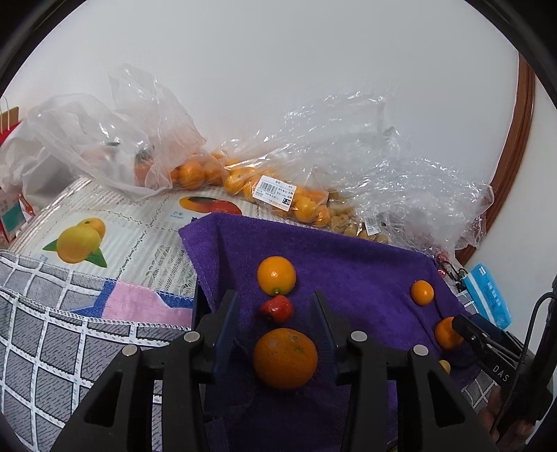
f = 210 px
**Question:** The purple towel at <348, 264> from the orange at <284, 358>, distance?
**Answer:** 16.8 cm

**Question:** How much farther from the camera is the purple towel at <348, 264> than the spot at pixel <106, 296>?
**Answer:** 12.4 cm

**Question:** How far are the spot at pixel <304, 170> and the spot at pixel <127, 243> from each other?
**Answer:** 25.7 cm

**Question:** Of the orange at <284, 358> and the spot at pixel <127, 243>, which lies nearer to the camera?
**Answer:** the orange at <284, 358>

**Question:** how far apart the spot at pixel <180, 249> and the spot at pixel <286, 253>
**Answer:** 10.8 cm

